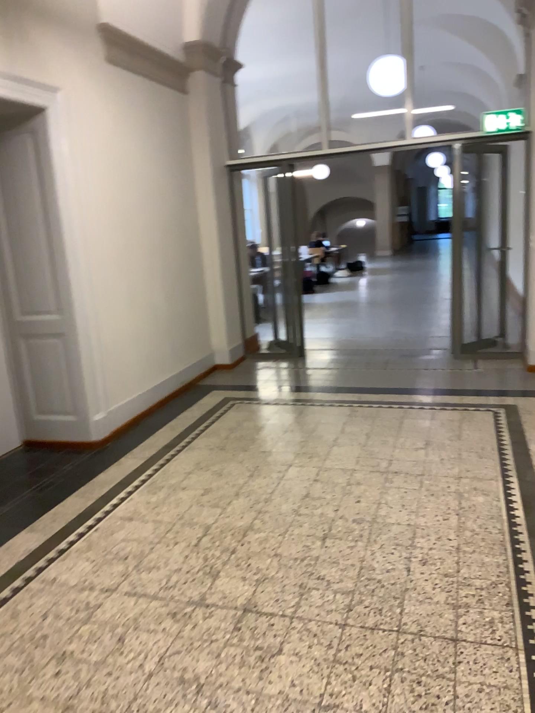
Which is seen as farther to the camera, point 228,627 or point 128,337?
point 128,337

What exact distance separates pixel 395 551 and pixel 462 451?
4.27 feet

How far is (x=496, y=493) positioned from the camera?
3.20 meters

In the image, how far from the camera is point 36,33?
375 cm

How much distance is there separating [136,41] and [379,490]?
13.1 ft

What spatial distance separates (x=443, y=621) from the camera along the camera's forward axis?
2.22 meters

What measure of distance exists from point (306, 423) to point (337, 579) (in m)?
2.01

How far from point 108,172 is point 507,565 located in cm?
374

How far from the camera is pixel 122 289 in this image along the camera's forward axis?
4.73 metres

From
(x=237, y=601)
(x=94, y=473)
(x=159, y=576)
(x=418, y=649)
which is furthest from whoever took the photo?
(x=94, y=473)

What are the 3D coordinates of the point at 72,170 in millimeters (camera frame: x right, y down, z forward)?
(-1349, -1245, 4141)

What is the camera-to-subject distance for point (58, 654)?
2193 millimetres

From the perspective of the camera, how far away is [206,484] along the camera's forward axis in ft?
11.7

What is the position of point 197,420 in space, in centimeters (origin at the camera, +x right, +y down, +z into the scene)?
(-55, 57, 475)

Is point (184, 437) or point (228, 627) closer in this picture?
point (228, 627)

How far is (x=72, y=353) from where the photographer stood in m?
4.25

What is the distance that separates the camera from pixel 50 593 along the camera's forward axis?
257cm

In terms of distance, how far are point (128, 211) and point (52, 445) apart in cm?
193

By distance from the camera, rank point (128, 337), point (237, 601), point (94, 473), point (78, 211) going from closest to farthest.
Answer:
point (237, 601) < point (94, 473) < point (78, 211) < point (128, 337)

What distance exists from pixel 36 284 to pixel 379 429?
268cm

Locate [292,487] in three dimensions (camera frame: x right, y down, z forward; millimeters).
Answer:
(152, 804, 3445)

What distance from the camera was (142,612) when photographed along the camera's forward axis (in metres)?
2.40

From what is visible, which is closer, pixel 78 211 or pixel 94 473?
pixel 94 473
